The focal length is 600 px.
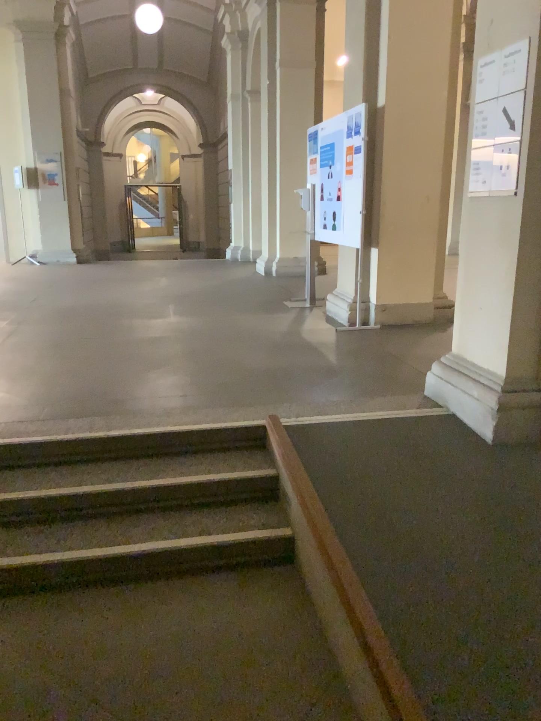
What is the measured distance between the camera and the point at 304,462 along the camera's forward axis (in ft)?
8.96

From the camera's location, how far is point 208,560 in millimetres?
2551

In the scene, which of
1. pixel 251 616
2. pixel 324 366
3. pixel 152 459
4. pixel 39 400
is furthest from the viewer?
pixel 324 366

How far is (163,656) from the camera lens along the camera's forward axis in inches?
80.7

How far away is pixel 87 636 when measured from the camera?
2143mm

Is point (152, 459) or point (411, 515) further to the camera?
point (152, 459)

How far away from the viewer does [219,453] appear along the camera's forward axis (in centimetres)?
305

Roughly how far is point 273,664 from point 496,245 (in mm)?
2135

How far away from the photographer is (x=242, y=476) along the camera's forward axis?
2.84 meters

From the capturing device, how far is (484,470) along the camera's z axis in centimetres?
269

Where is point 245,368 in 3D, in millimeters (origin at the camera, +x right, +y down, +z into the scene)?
(-166, 113, 4105)

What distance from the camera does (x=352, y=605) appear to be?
180 cm

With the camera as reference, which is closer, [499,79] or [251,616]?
[251,616]

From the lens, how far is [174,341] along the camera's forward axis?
4.88m

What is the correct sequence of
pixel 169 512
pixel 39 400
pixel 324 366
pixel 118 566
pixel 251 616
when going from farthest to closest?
pixel 324 366 → pixel 39 400 → pixel 169 512 → pixel 118 566 → pixel 251 616

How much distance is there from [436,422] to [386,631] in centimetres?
155

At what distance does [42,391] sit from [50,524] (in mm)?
1251

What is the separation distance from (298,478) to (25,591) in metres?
1.18

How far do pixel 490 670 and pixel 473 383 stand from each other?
67.7 inches

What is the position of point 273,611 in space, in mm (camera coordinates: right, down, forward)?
(15, 987, 2281)

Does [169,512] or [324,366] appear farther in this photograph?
[324,366]

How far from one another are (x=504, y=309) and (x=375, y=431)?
0.86 metres

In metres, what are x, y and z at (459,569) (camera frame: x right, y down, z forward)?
(0.65, 0.74, 2.06)
